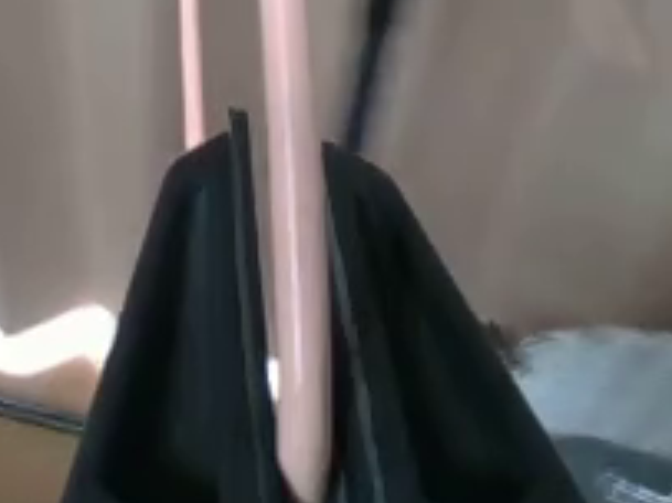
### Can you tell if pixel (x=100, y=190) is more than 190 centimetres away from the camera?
no

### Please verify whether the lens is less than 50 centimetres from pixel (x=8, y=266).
no

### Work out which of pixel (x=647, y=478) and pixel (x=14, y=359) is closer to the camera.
pixel (x=647, y=478)

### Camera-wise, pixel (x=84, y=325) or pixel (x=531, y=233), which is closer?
pixel (x=531, y=233)

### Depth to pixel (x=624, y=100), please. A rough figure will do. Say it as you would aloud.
eighty centimetres

